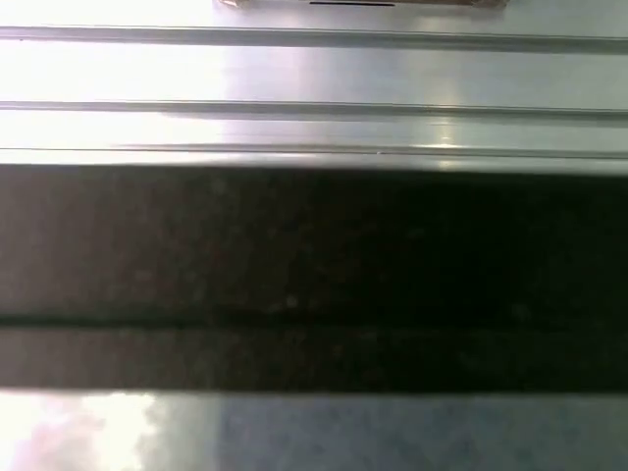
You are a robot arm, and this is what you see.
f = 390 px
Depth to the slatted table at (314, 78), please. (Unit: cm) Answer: approx. 20.0 cm
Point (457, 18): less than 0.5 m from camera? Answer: yes
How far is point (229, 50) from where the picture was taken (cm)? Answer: approx. 20.0 cm
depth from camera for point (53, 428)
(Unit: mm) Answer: approx. 160 mm
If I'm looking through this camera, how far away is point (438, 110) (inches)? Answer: approx. 8.0 in
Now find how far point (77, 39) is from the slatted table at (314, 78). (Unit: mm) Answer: approx. 124 mm
